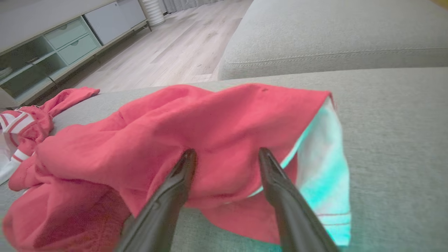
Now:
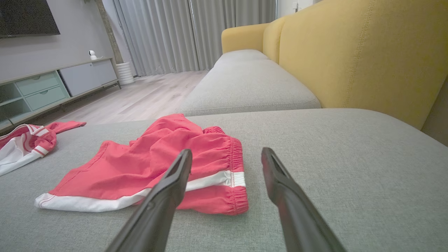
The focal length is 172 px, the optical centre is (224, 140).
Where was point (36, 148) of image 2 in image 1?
[15, 154]
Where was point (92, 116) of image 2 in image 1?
[126, 67]
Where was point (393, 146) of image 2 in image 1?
out of view
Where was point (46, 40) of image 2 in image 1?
out of view
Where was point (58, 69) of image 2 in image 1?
[83, 14]
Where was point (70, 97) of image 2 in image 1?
[102, 46]
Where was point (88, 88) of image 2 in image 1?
[118, 34]
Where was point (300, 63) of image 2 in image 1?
out of view
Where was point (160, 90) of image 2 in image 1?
[193, 29]
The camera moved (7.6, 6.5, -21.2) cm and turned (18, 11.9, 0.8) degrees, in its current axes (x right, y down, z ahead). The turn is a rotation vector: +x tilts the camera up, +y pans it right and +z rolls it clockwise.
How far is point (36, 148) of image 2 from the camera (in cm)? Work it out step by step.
Match in image 1: (15, 154)
Lens distortion: too large to triangulate
Depth: about 35.5 cm
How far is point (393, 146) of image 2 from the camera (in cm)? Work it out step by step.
Match in image 1: out of view, so can't triangulate
Depth: about 27.9 cm
